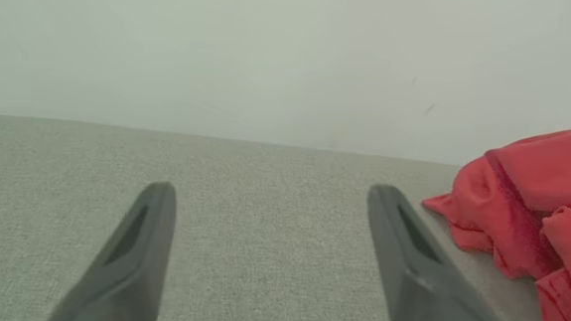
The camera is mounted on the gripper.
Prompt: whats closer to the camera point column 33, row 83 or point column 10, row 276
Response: point column 10, row 276

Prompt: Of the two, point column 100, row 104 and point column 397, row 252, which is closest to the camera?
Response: point column 397, row 252

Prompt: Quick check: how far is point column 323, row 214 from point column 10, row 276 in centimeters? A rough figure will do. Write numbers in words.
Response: twenty-one centimetres

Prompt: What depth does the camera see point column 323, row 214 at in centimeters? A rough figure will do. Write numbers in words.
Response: thirty-six centimetres

